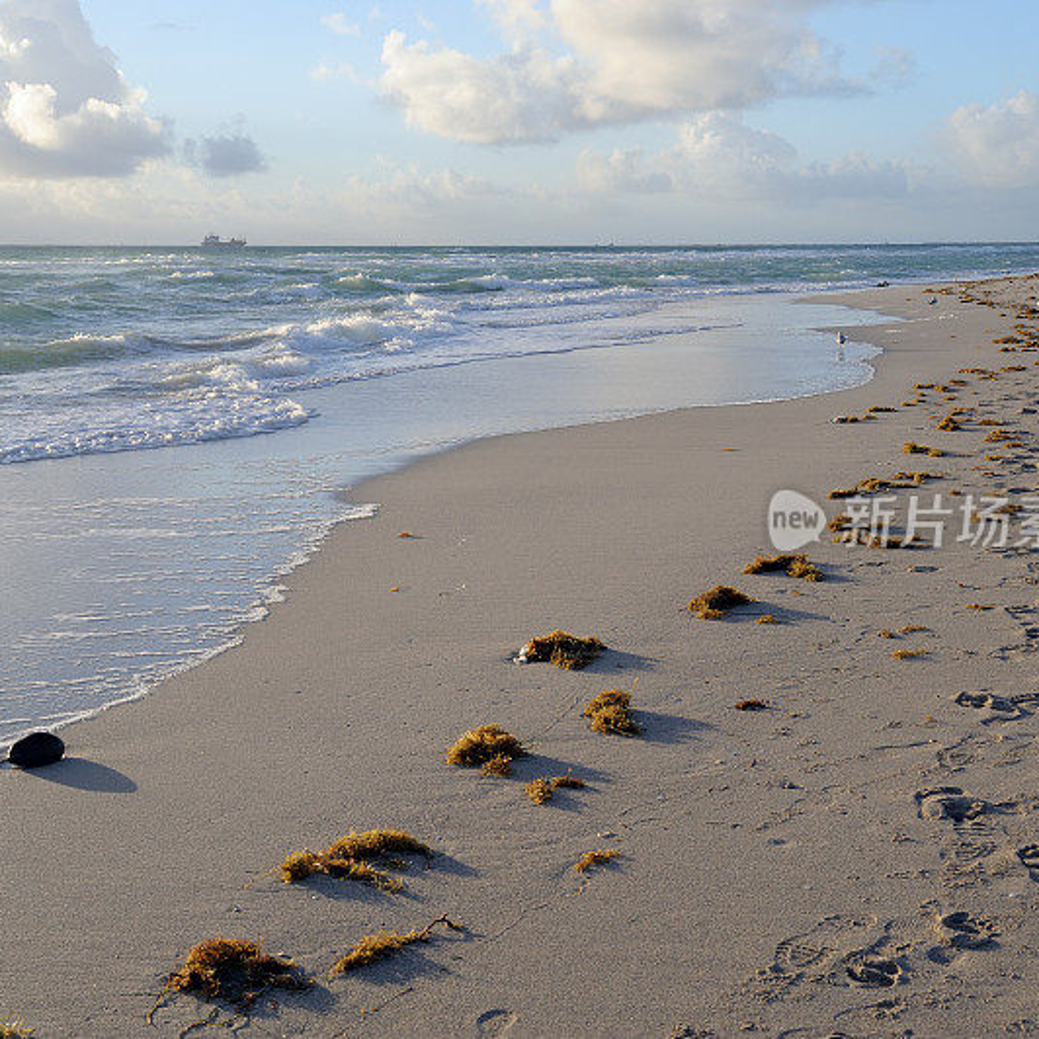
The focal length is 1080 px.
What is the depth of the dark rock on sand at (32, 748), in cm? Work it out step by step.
Edges: (5, 760), (66, 747)
Real size ≈ 22.2 cm
Apparent size = sqrt((66 - 5)^2 + (760 - 747)^2) = 62 px
Distance from the camera = focal length * real size / apparent size = 1080 * 22.2 / 62 = 386.7 cm
